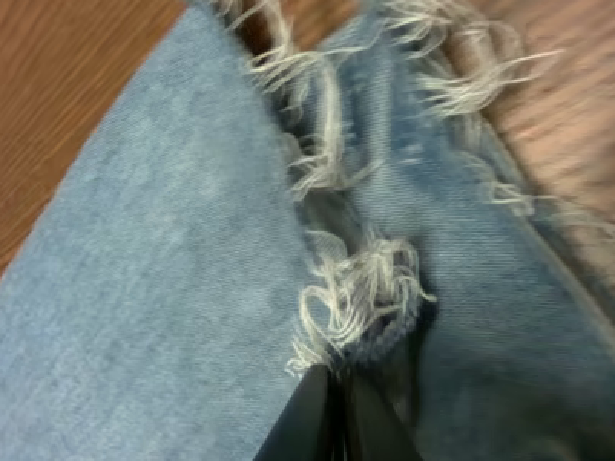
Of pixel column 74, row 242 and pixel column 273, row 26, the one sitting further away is pixel column 74, row 242.
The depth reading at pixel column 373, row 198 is 113 mm.
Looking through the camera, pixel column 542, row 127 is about 93 mm away.
